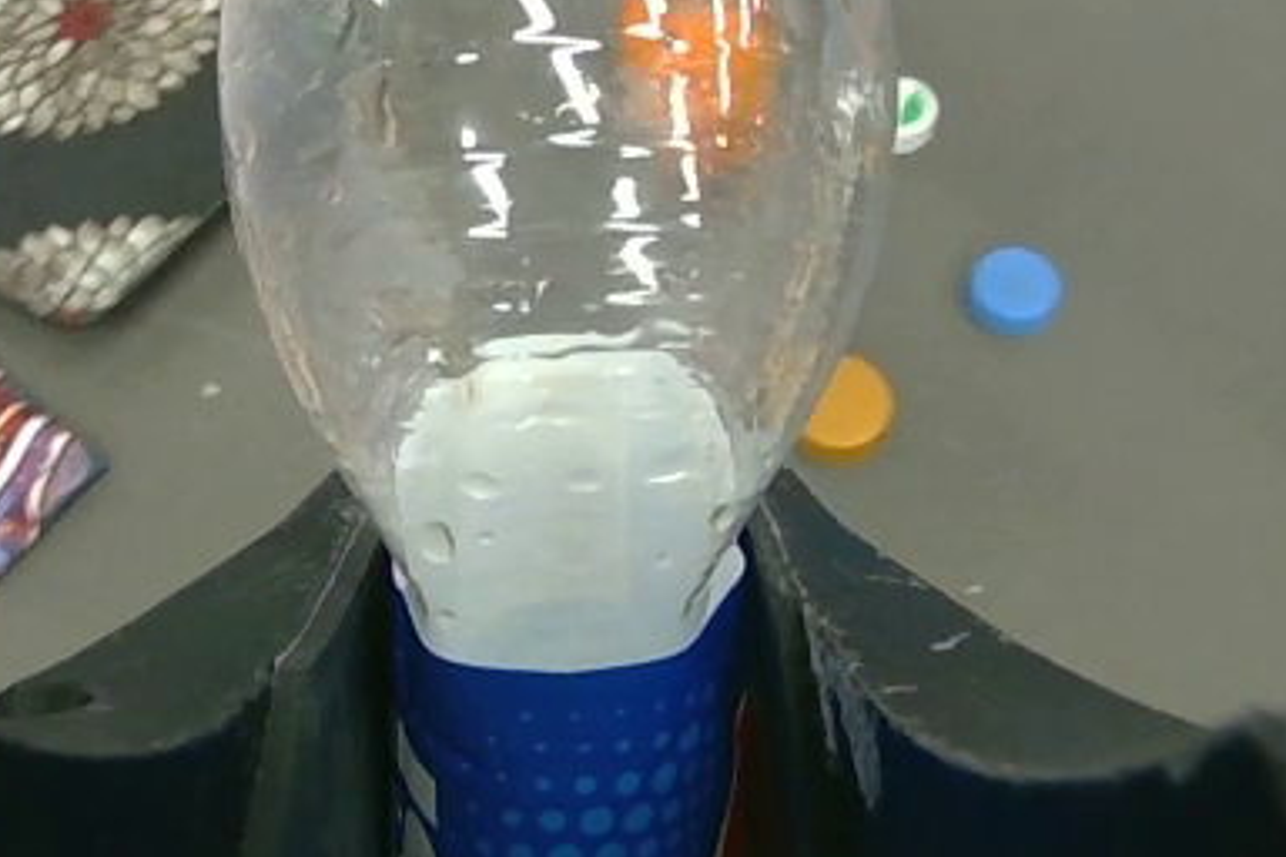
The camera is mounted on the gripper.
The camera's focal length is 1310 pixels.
1. What's the distance from my viewpoint to the bottle @ <560, 65>?
[1] 87 millimetres [2] 121 millimetres
[1]
2. depth from camera for the blue cap @ <1016, 282>
[1] 1090 millimetres [2] 496 millimetres [3] 334 millimetres [4] 735 millimetres
[2]
3. How wide should I open the fingers to get around the blue cap @ <1016, 282>?
[1] 35 millimetres [2] 76 millimetres
[1]
4. How far would I have to move to get from the blue cap @ <1016, 282> to the bottle @ <560, 65> in a straight line?
[1] 922 millimetres [2] 445 millimetres
[2]
